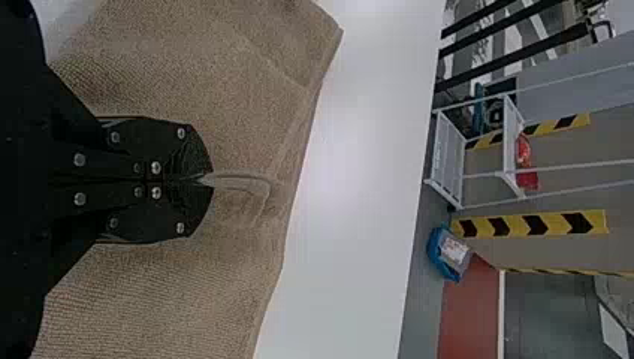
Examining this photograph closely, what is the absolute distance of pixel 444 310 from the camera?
1.95 meters

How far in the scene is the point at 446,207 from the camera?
84.48 inches

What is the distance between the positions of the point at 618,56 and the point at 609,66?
80 millimetres

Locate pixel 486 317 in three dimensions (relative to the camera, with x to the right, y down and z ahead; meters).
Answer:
(1.179, 0.999, 2.303)

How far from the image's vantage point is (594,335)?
4166 millimetres

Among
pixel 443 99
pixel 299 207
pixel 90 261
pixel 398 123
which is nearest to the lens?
pixel 90 261

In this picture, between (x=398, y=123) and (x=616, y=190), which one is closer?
(x=398, y=123)

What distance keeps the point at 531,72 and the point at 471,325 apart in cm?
181.8

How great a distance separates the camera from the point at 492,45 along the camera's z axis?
3.33 meters

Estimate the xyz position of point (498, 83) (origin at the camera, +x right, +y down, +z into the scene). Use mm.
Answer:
(1357, -730, 2475)

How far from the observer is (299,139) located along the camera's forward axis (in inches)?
11.77

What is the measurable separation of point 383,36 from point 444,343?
1957 millimetres

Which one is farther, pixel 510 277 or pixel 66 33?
pixel 510 277

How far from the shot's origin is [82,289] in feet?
0.60

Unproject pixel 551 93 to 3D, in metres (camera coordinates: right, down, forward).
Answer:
(1.480, -0.547, 2.078)

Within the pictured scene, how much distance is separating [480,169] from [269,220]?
222.3 cm

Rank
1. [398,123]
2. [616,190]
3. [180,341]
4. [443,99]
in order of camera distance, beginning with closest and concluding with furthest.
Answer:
1. [180,341]
2. [398,123]
3. [616,190]
4. [443,99]

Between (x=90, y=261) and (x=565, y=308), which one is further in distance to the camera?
(x=565, y=308)

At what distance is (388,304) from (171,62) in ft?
1.03

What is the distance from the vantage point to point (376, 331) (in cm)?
34.1

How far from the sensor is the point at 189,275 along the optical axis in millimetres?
219

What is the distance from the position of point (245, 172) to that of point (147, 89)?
8.9 centimetres

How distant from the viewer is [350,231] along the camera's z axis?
34.3 centimetres
